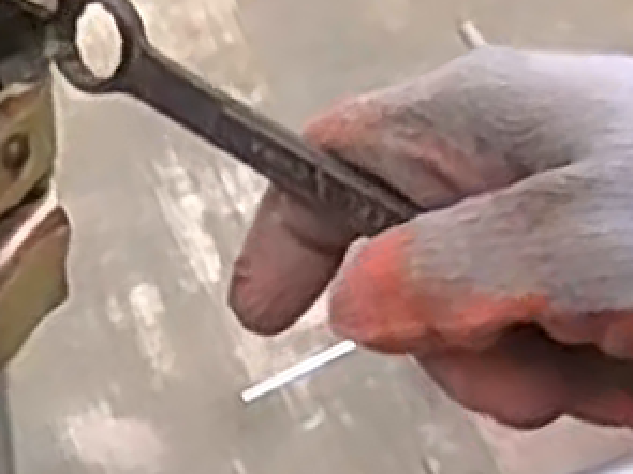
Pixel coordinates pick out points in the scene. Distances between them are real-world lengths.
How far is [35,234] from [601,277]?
0.168 metres

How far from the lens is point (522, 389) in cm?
31.6

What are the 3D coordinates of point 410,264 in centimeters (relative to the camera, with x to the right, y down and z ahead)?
(1.8, 0.5, 31.0)

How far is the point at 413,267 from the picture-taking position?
31.0 centimetres

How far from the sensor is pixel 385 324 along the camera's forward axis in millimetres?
317

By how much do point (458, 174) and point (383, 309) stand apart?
3.1 cm

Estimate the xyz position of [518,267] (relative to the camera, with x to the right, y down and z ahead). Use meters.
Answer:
(0.037, 0.005, 0.295)

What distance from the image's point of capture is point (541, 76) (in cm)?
30.5

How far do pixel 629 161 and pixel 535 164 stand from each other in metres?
0.019

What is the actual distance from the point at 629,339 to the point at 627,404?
27mm

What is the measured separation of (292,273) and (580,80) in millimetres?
79

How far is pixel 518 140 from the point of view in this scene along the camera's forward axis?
0.303m

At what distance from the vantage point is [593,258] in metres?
0.289

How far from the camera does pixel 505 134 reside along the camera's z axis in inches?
11.99

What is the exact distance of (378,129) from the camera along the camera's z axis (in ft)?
1.060

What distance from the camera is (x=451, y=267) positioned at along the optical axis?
0.997ft

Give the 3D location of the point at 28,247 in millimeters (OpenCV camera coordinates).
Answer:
(-74, 3, 401)

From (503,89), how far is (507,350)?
5.1cm
